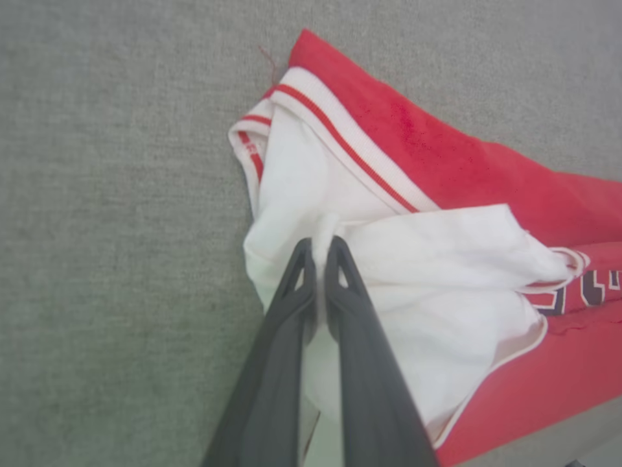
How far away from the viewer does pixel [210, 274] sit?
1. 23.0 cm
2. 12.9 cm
2.
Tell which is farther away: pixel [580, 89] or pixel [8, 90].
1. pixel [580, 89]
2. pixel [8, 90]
1.
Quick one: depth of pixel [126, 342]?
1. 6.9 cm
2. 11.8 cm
2.
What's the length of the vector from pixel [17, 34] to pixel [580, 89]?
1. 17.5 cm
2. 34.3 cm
2.
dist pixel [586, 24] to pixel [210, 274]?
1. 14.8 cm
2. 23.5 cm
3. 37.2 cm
3.
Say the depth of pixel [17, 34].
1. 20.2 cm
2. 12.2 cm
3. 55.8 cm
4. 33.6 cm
2.
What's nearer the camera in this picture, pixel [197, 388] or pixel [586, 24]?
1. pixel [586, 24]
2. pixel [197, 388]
2.
